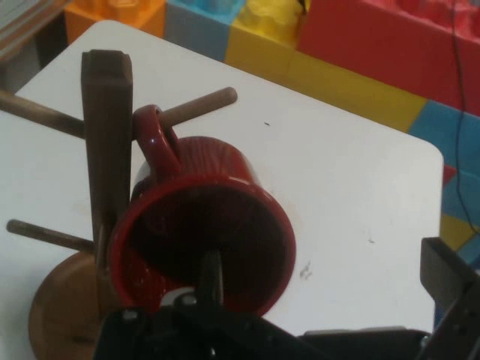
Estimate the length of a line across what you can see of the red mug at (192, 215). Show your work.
Physical span ≈ 8.6 cm
Endpoints: (131, 204), (293, 234)
Span in the image = √((293 - 131)² + (234 - 204)²) = 165 px
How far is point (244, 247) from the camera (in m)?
0.299
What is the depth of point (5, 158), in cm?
55.1
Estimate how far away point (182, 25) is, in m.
1.048
